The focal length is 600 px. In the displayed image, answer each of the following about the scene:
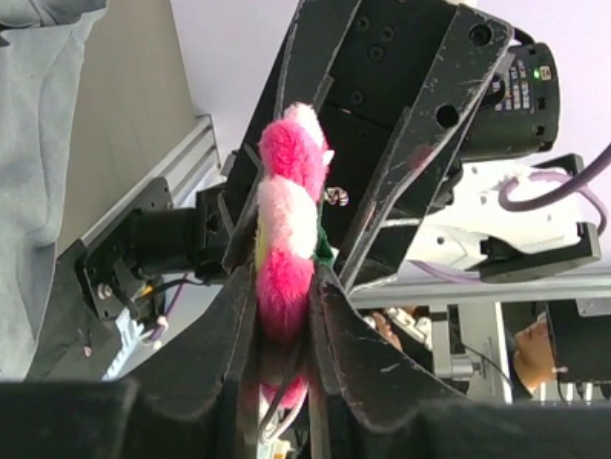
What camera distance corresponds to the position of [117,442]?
0.125 ft

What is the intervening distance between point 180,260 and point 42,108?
0.183 metres

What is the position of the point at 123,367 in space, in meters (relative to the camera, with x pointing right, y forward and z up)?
(-0.167, 0.549, -0.126)

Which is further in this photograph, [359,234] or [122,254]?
[122,254]

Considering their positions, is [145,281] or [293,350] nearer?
[293,350]

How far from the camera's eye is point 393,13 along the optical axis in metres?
0.216

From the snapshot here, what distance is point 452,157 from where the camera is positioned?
220mm

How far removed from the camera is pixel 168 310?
2.092 feet

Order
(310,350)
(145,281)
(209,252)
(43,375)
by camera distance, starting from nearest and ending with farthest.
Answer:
(310,350)
(43,375)
(209,252)
(145,281)

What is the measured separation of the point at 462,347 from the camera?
1.084 meters

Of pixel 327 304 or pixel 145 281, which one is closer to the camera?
pixel 327 304

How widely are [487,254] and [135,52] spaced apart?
41.0cm

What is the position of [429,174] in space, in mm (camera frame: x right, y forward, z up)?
(45, 220, 20)

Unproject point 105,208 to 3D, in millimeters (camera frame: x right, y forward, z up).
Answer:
(-184, 541, 20)

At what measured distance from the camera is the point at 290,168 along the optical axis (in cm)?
12.6

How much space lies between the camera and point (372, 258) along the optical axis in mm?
227

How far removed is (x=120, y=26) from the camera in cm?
58.9

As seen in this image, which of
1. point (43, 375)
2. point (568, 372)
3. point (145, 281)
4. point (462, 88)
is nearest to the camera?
point (462, 88)

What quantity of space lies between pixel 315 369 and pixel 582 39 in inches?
29.53

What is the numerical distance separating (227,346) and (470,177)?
1.160 ft

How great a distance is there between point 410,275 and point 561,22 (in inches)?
15.41

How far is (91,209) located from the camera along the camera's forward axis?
1.694 feet

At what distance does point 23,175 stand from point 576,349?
0.864 m
